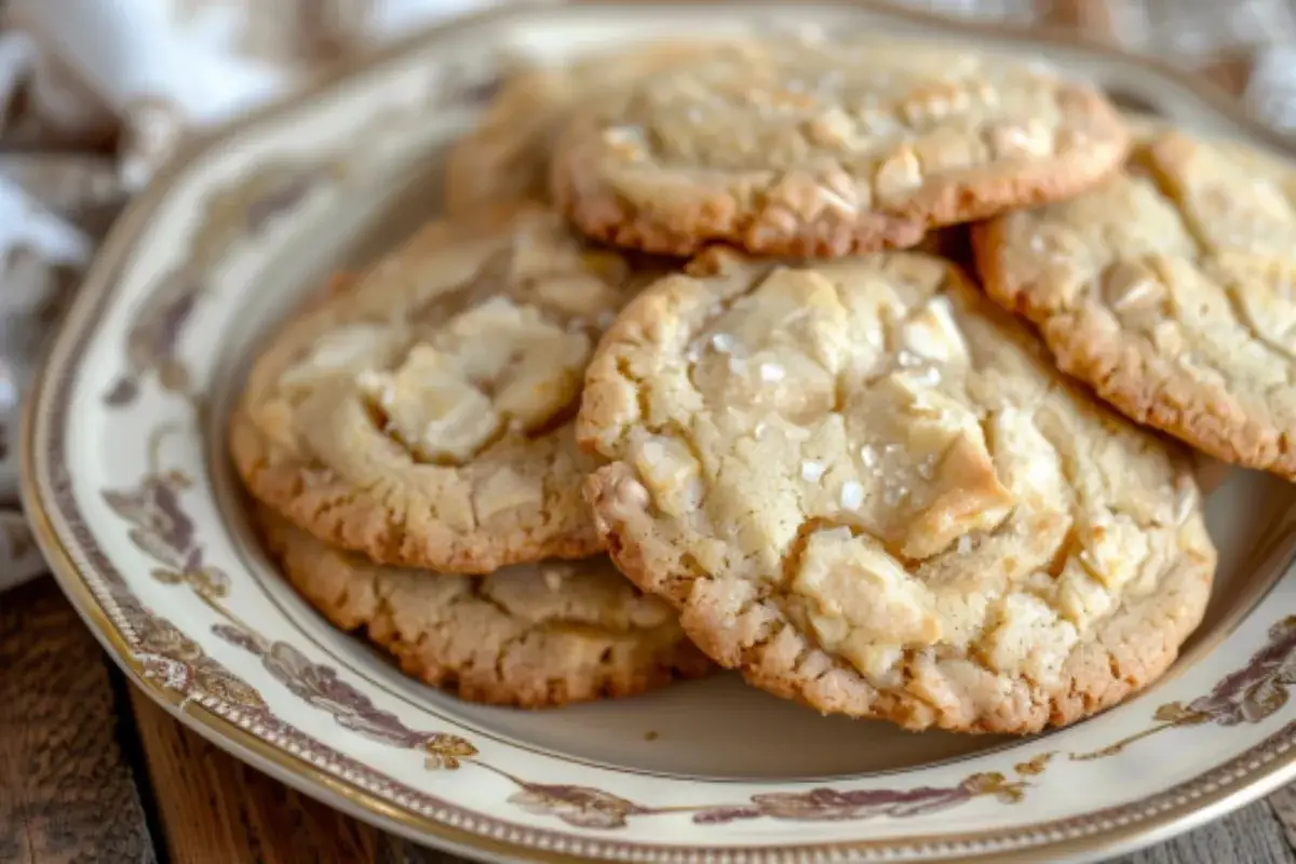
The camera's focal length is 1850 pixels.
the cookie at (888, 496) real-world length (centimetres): 8.2
